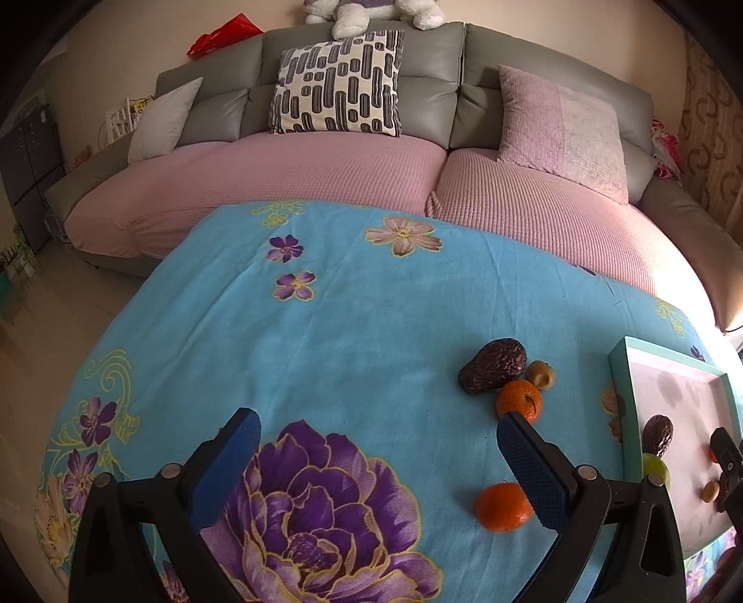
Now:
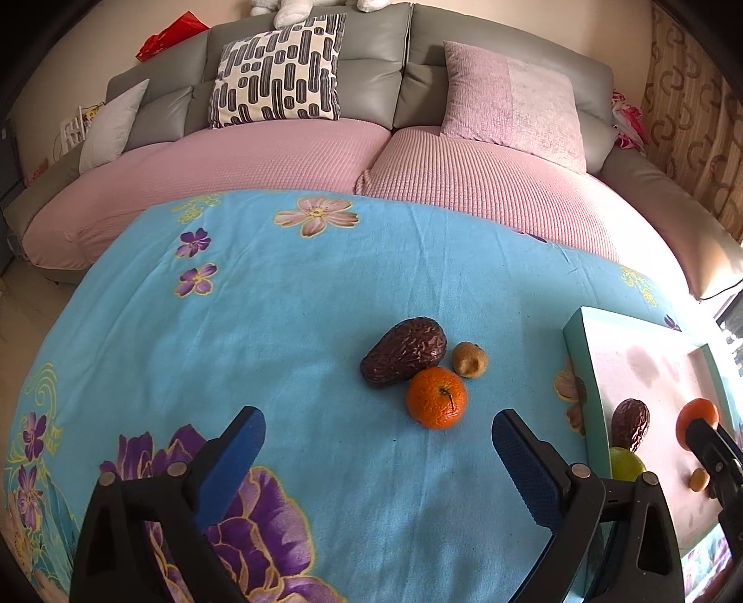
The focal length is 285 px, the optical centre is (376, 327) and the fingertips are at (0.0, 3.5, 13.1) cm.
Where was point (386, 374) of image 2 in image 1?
[482, 382]
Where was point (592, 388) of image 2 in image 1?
[631, 404]
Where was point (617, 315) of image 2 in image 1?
[652, 345]
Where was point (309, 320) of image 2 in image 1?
[411, 334]
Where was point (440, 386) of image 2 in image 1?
[525, 394]
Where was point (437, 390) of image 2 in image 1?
[524, 397]
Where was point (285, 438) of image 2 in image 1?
[397, 434]
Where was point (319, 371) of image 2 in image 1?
[423, 378]
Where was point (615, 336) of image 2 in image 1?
[650, 362]
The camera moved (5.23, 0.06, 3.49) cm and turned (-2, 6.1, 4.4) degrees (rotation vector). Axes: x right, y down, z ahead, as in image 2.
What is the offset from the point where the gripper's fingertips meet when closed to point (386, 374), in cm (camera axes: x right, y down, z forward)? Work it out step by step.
In image 1: (482, 382)
Lens distortion: too large to triangulate
Depth by eye ≈ 16.8 cm
Right of the camera = (x − centre x) × depth / focal length = (386 − 376) × 16.8 / 285 = 0.6 cm
Down from the camera = (y − centre y) × depth / focal length = (374 − 327) × 16.8 / 285 = 2.8 cm
Offset = (right, down, depth) − fingertips = (0.6, 2.8, 16.8) − (0.0, 3.5, 13.1) = (0.6, -0.7, 3.7) cm
If I closed now, would that point be between the fingertips? no
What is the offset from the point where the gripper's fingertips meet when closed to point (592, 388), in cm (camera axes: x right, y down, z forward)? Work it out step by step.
In image 1: (631, 404)
Lens distortion: too large to triangulate
Depth by eye ≈ 15.5 cm
Right of the camera ≈ 15.2 cm
Down from the camera ≈ 4.3 cm
Offset = (right, down, depth) − fingertips = (15.2, 4.3, 15.5) − (0.0, 3.5, 13.1) = (15.2, 0.8, 2.4) cm
If I closed now, would that point be between the fingertips? no
